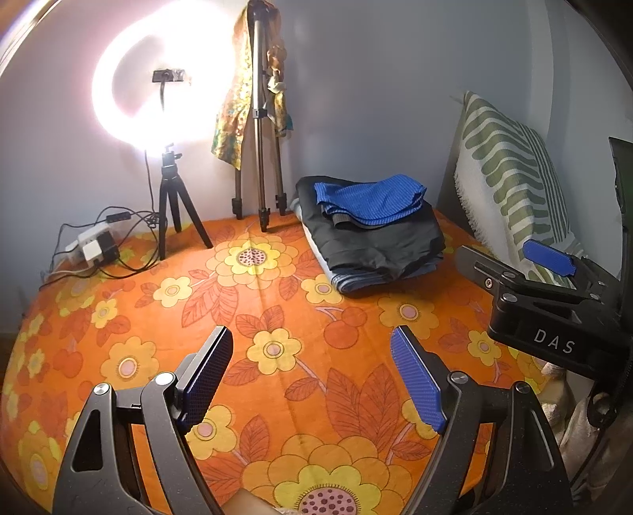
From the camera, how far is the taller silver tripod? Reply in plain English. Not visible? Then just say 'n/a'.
The distance between the camera and the taller silver tripod comes out to 43 centimetres.
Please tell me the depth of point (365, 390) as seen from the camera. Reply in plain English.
The camera is separated from point (365, 390) by 25 centimetres.
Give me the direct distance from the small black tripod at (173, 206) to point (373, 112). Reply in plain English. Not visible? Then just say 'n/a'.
Straight-line distance, the small black tripod at (173, 206) to point (373, 112): 52 centimetres.
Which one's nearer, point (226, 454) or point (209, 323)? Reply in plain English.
Between point (226, 454) and point (209, 323), the one closer to the camera is point (226, 454).
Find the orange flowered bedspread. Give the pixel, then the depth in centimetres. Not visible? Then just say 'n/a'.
(276, 309), 35 centimetres
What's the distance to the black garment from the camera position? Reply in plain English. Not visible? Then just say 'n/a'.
The black garment sits 39 centimetres from the camera.
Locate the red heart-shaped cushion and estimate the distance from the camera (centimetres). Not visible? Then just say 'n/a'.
n/a
